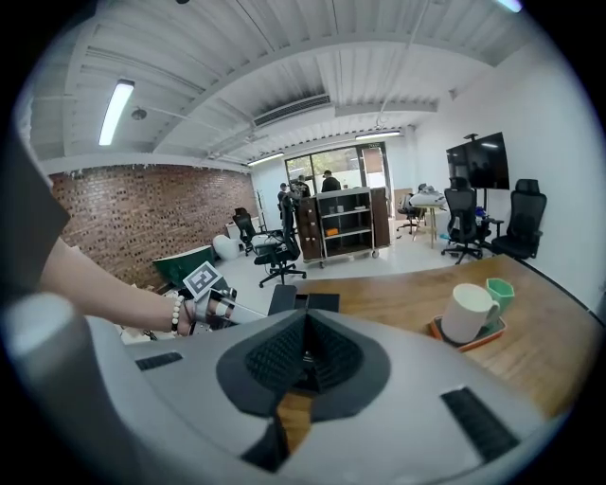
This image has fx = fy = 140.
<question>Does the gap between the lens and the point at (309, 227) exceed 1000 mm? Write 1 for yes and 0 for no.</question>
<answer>1</answer>
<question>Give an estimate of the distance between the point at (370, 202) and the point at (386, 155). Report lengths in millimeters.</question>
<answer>~2952 mm</answer>
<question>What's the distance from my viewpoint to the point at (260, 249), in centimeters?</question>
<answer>~160.2 cm</answer>
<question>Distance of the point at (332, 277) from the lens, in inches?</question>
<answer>~68.2 in</answer>
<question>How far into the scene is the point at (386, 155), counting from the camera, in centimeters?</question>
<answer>~339.3 cm</answer>
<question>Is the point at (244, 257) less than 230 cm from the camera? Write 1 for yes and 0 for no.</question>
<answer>0</answer>
